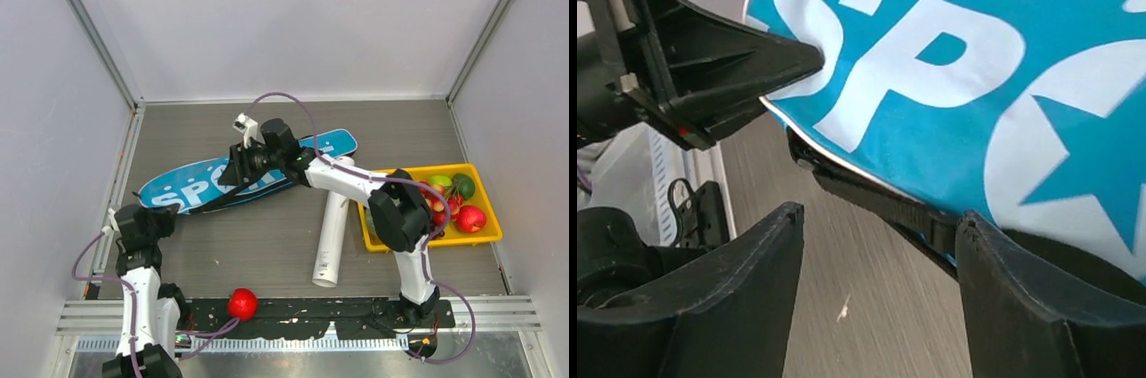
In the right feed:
How far forward until the jaws are level with the bag at 1045,73? A rough figure will do. 85 millimetres.
The bag at 1045,73 sideways from the fingers: how far? A rough figure will do. Right: 74 millimetres.
